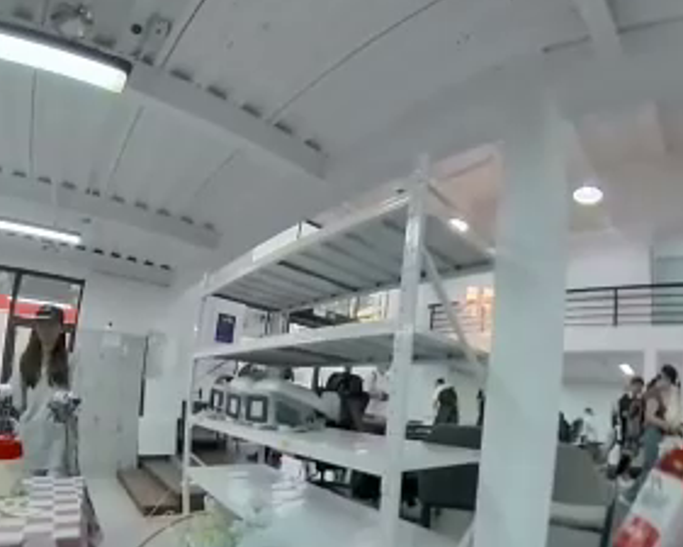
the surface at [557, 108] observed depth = 1.548 m.
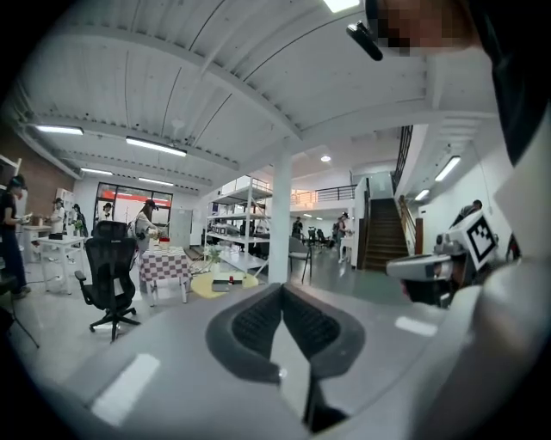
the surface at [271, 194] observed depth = 2.355 m.
